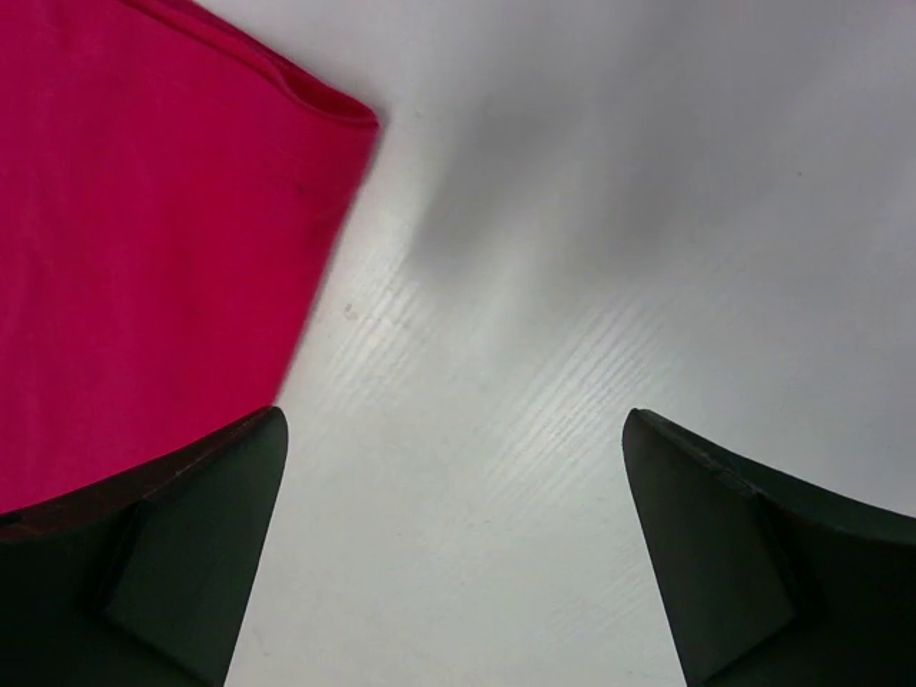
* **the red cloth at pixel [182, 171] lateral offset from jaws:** left 97mm
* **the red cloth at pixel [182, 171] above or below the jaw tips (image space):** above
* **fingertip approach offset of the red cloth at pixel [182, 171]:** 97mm
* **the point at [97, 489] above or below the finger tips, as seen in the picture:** below
